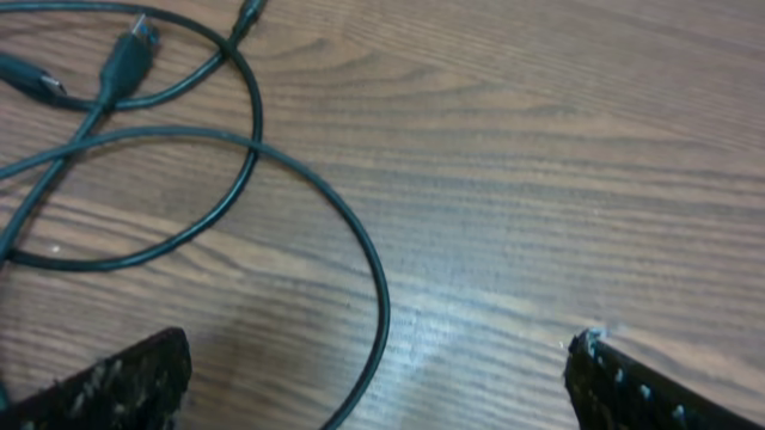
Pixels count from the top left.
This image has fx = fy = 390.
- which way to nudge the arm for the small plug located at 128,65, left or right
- left
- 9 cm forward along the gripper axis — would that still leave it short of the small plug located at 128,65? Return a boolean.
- true
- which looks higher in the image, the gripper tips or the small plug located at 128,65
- the small plug located at 128,65
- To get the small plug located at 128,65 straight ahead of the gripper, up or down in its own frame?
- up
